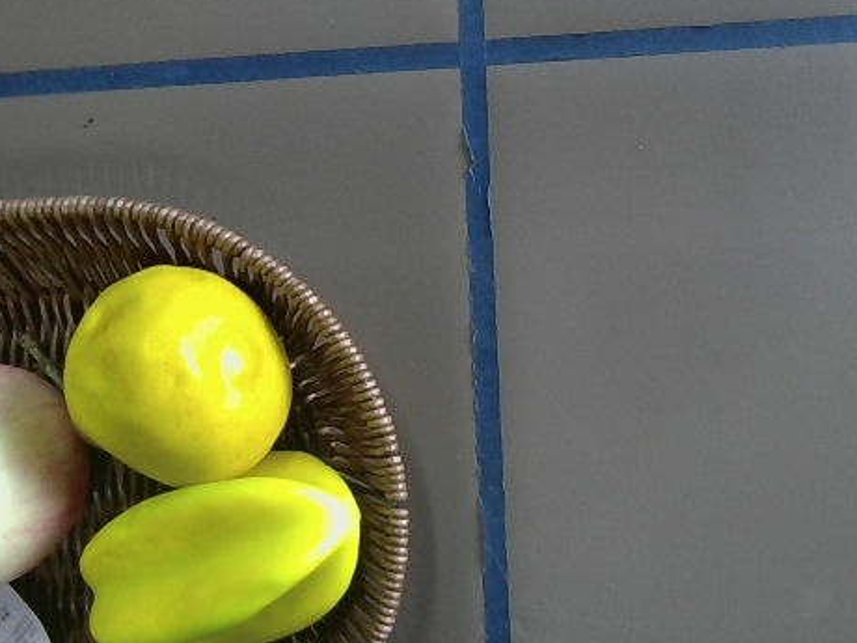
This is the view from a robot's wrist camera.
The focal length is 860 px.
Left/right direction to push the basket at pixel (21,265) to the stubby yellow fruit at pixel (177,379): right.
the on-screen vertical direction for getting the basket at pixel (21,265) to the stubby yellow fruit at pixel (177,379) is down
